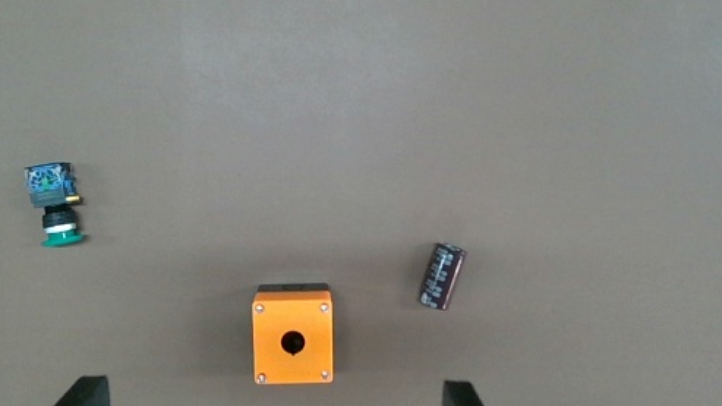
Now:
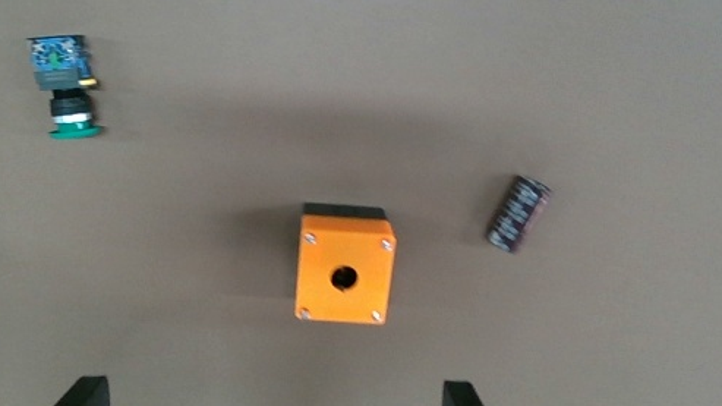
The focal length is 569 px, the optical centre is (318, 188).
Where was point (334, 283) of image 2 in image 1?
[285, 348]
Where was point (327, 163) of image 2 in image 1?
[274, 248]
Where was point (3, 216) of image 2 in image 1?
[1, 320]
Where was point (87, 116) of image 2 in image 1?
[72, 226]
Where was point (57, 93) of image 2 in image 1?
[48, 208]
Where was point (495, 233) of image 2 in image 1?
[425, 294]
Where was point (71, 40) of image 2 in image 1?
[59, 166]
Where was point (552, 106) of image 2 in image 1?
[454, 182]
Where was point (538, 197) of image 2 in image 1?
[454, 257]
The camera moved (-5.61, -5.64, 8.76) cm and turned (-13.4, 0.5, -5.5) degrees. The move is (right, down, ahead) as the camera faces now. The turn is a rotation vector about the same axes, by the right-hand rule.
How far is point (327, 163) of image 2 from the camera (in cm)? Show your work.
In image 1: (274, 248)
Lens distortion: small
Corrected for the turn = (274, 248) rotated by (13.4, -0.5, 5.5) degrees = (270, 110)
Shift in x = 270 − 327 = -57 px
Pixels from centre = 270 − 318 = -48 px
Depth = (focal length × move right − pixels from centre × move ahead) ÷ shift = (569 × (-5.61) − (-48) × 8.76) ÷ (-57) = (-3192.09 − (-420.48)) ÷ (-57) = -2771.61 ÷ (-57) = 48.6 cm
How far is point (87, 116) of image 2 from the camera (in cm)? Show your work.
In image 1: (72, 226)
Lens distortion: small
Corrected for the turn = (72, 226) rotated by (13.4, -0.5, 5.5) degrees = (66, 67)
Shift in y = 67 − 116 = -49 px
Pixels from centre = 67 − 188 = -121 px
Depth = (focal length × move down − pixels from centre × move ahead) ÷ shift = (569 × (-5.64) − (-121) × 8.76) ÷ (-49) = (-3209.16 − (-1059.96)) ÷ (-49) = -2149.2 ÷ (-49) = 43.9 cm
